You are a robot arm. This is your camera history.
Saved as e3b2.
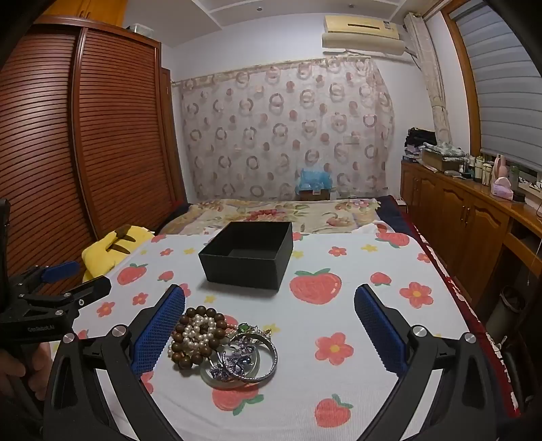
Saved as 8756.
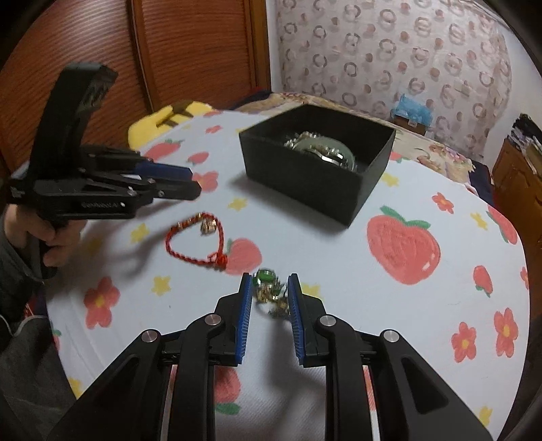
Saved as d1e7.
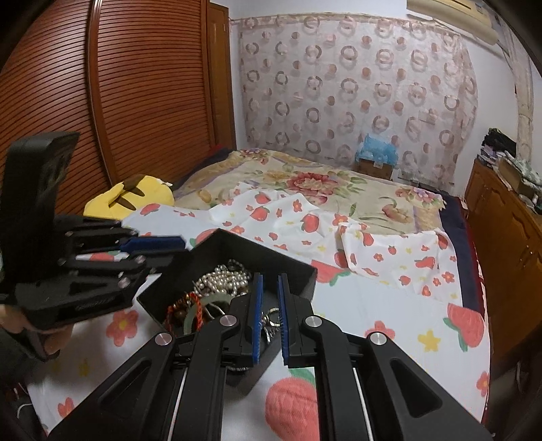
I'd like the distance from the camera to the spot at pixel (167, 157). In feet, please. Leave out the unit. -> 3.1
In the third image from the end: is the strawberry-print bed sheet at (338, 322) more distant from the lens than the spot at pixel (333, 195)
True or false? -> False.
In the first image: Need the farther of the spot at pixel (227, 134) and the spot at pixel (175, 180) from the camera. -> spot at pixel (227, 134)
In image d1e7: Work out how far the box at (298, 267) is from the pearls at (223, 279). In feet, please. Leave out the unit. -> 0.3
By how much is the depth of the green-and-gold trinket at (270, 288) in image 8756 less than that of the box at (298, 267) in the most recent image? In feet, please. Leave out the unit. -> 0.2
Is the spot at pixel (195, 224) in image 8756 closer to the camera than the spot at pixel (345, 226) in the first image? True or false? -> True.
